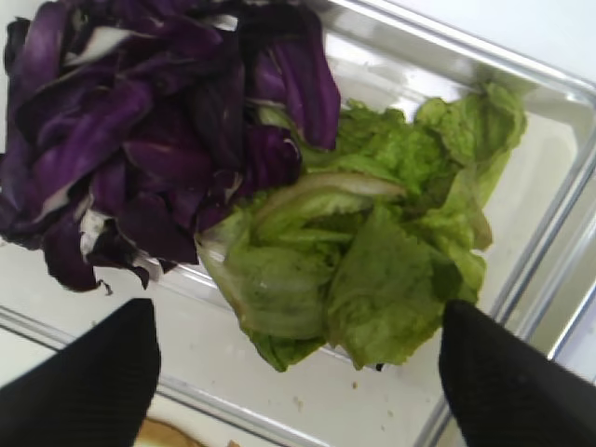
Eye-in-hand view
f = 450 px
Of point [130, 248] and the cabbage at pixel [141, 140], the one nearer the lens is the cabbage at pixel [141, 140].
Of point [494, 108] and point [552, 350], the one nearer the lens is point [494, 108].
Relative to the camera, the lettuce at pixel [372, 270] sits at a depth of 14.2 cm.
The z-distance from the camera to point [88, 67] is 14.7 cm.
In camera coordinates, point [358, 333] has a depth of 15.9 cm.
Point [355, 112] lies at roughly 16.1 cm from the camera.
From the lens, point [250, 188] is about 15.8 cm away.
